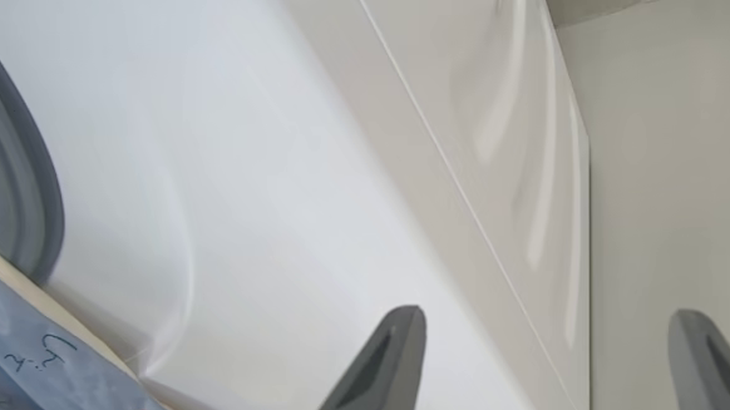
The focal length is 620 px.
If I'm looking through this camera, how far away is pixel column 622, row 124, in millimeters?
Pixel column 622, row 124 sits about 686 millimeters away.
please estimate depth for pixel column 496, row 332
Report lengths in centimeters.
30.5 centimeters.
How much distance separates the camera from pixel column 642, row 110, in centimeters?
68.5 centimeters or so.
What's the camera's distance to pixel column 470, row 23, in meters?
Pixel column 470, row 23 sits about 0.357 meters away.
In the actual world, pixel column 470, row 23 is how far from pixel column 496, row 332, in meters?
It comes to 0.177 meters.
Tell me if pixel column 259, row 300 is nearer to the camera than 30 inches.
Yes
